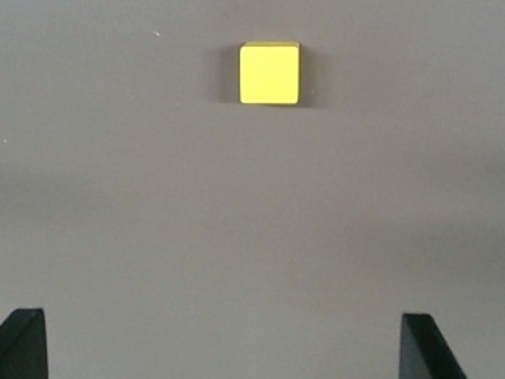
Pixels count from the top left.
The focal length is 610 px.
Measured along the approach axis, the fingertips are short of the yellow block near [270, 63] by 360 mm.
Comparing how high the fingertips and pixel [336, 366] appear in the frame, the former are higher.
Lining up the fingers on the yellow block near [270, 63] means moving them 16 mm to the right and 57 mm up.
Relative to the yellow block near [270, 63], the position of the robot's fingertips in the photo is lower.
